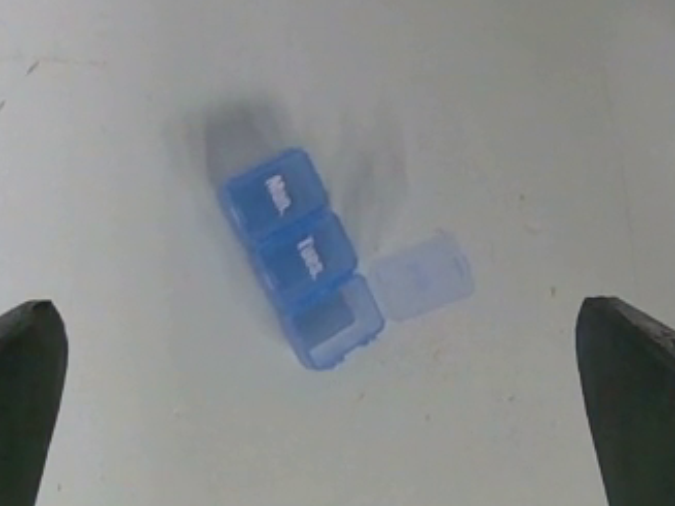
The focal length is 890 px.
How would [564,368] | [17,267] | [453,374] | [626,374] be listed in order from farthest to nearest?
1. [564,368]
2. [453,374]
3. [17,267]
4. [626,374]

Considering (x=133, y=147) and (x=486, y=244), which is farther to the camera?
(x=486, y=244)

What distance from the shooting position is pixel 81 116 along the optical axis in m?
0.341

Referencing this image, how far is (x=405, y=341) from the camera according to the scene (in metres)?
0.403

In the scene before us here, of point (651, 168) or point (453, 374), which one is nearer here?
point (453, 374)

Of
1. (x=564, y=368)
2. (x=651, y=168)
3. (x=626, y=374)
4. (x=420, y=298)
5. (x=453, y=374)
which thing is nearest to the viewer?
(x=626, y=374)

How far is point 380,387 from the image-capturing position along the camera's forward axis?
0.396 meters

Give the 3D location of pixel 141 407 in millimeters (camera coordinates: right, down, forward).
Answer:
(-76, 60, 346)

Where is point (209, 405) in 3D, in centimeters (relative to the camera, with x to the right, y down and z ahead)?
(-5.1, 6.1, 35.9)

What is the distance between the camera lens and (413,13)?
414mm

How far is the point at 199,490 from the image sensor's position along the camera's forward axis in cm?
35.6

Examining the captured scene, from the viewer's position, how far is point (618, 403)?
125 mm

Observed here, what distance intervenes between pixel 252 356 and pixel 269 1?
15.2 centimetres

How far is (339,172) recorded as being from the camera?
1.285 ft

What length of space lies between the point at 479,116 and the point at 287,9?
0.356ft

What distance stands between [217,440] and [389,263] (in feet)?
0.345

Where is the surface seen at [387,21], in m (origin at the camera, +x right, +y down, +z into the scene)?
(0.023, -0.107, 0.407)

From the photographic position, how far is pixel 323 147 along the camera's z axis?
15.29 inches

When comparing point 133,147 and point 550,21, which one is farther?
point 550,21

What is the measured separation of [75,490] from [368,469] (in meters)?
0.125

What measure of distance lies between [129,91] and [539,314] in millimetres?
223

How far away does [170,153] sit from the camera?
1.169ft

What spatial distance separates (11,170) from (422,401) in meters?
0.202
